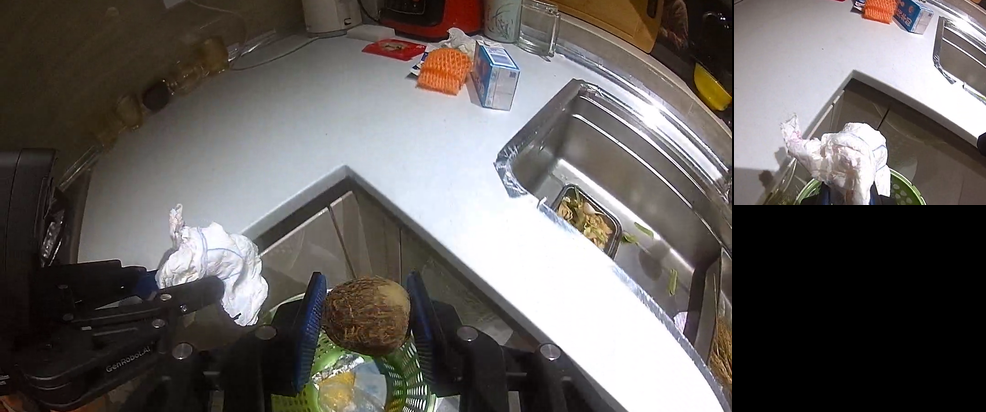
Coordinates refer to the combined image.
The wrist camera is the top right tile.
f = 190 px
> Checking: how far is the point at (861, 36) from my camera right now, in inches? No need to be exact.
13 inches.
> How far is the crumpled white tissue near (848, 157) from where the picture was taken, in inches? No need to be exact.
4 inches.
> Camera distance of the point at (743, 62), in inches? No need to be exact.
9 inches.
